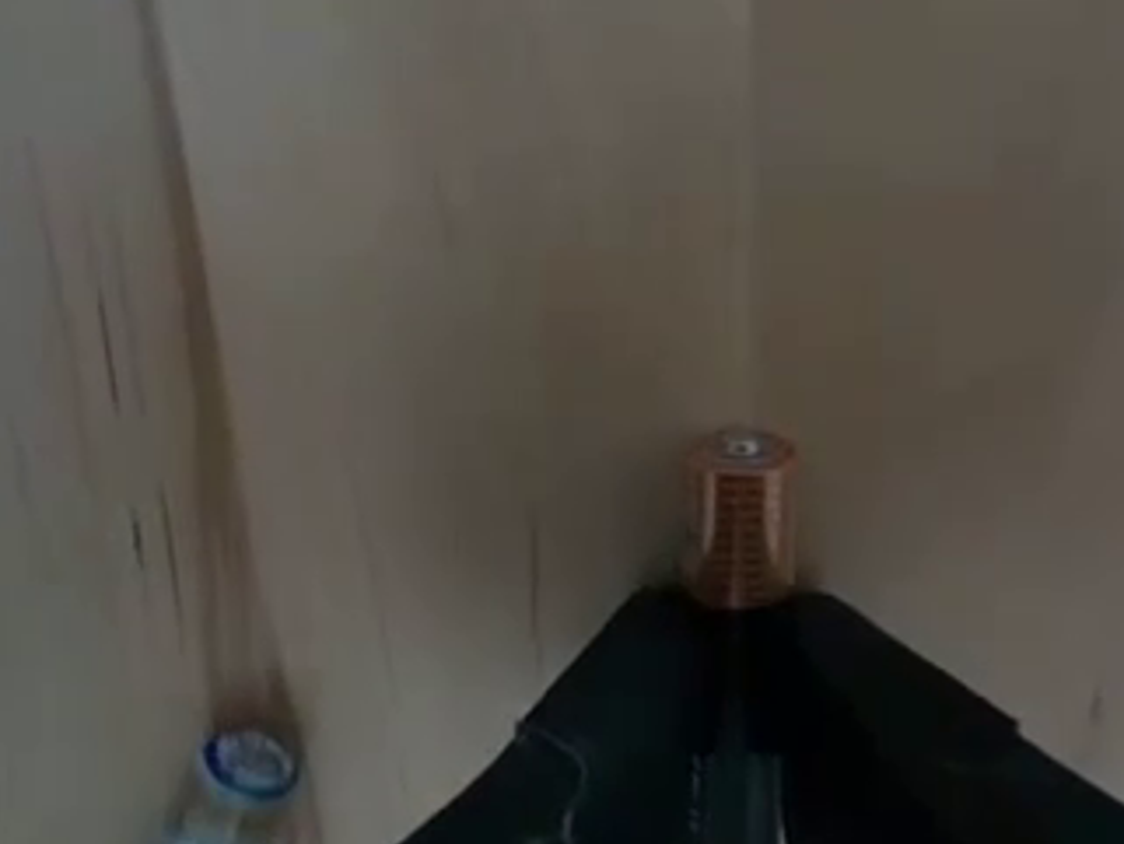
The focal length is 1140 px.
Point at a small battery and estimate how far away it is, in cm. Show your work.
Pixel: (733, 516)
Opposite edges: (737, 608), (742, 429)
Apparent span = sqrt((742 - 737)**2 + (608 - 429)**2) = 179 px
Physical span ~ 1.6 cm
Distance from the camera = focal length * physical span / apparent span = 1140 * 1.6 / 179 = 10.2 cm
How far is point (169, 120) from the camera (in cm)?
8.8
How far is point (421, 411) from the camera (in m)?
0.10
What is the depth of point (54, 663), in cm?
10.3
